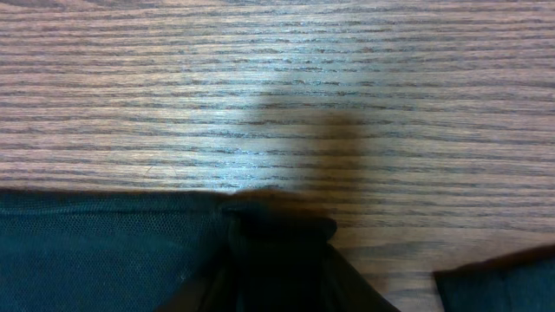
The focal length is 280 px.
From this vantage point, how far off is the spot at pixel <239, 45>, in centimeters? 10 cm.
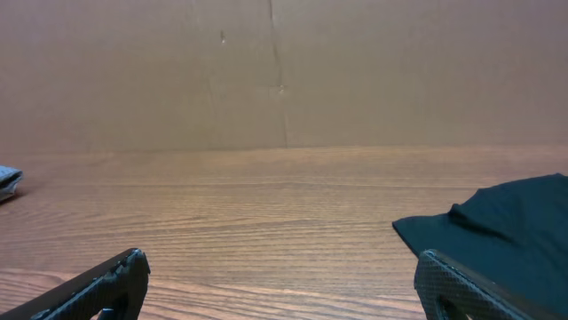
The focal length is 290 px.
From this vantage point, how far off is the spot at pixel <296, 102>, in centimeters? 60 cm.
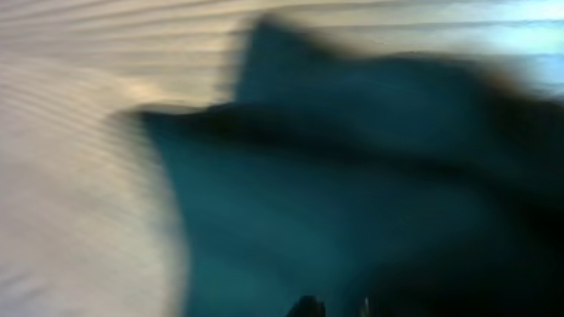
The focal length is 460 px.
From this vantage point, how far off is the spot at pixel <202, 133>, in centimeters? 20 cm.
